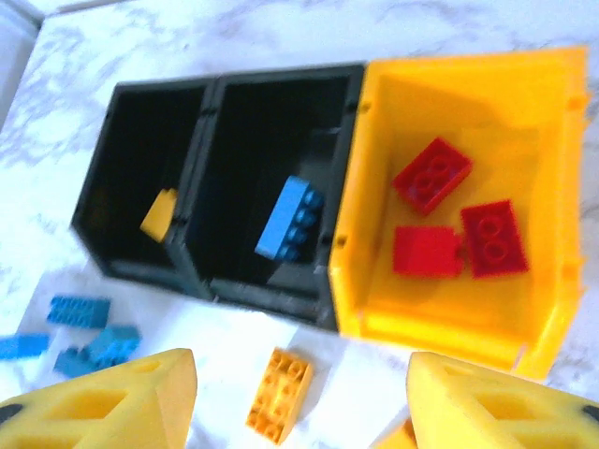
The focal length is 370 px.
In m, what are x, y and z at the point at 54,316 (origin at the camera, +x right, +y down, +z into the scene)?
(-0.255, 0.093, 0.381)

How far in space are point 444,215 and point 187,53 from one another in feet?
1.161

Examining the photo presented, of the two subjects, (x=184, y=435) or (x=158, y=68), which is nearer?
(x=184, y=435)

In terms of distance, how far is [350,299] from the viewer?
23.0cm

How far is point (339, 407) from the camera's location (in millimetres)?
271

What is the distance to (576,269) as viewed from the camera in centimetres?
17.2

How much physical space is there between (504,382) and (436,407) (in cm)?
1.4

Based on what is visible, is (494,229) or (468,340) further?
(494,229)

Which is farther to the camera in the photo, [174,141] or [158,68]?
[158,68]

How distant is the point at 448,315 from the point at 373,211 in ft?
0.290

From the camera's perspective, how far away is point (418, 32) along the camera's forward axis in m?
0.323

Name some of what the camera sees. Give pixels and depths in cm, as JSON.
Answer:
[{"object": "yellow bin", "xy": [449, 327], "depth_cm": 21.5}]

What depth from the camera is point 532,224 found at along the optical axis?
0.764 ft

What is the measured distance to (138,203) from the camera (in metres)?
0.368

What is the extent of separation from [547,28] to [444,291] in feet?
0.716

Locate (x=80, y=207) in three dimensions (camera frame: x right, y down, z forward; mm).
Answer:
(-192, -18, 320)

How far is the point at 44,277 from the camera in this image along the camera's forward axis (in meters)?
0.436

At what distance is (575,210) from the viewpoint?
0.589 ft
